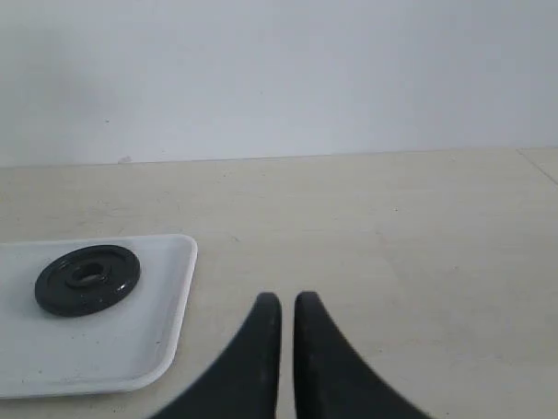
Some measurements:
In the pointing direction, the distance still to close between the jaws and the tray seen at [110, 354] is 197 millimetres.
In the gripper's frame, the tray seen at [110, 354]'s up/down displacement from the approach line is 168 millimetres down.
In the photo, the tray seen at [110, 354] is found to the left of the gripper.
